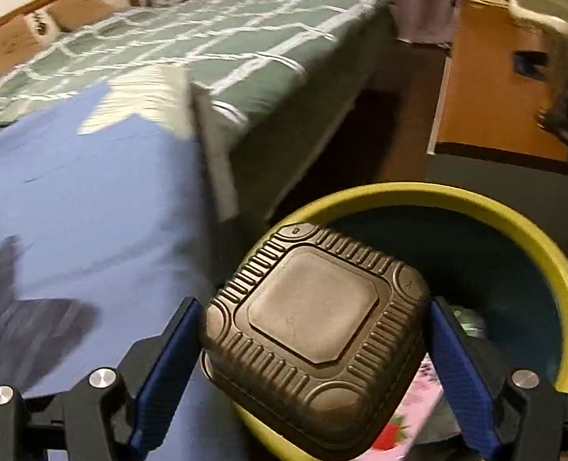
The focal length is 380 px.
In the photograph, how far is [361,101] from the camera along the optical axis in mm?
2068

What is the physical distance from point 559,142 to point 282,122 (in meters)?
0.688

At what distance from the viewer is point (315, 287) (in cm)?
11.3

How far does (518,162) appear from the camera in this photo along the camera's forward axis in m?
0.498

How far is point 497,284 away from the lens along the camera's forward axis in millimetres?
272

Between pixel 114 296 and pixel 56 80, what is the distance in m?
1.743

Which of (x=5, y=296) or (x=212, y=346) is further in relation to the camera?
(x=5, y=296)

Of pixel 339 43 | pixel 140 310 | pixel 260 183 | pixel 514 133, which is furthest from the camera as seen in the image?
pixel 339 43

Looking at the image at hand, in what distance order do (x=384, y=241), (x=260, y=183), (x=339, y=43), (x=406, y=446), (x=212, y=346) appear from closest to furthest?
(x=212, y=346) < (x=406, y=446) < (x=384, y=241) < (x=260, y=183) < (x=339, y=43)

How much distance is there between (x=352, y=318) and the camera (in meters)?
0.105

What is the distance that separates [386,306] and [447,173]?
53.0 cm

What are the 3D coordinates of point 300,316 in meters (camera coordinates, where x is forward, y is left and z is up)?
(0.107, -0.005, -0.025)

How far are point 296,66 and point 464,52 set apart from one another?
0.469 metres

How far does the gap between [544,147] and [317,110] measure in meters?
0.789

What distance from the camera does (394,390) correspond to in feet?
0.330

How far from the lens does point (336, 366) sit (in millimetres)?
97

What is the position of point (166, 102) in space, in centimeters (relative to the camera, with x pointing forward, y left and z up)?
(37.1, 12.8, 13.5)

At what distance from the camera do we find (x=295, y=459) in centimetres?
15.9

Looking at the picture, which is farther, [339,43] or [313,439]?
[339,43]

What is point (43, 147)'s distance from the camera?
14.05 inches

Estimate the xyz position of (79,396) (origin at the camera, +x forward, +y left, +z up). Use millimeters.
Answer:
(67, 45, -37)

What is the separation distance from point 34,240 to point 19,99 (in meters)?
1.666

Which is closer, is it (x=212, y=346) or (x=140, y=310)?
(x=212, y=346)
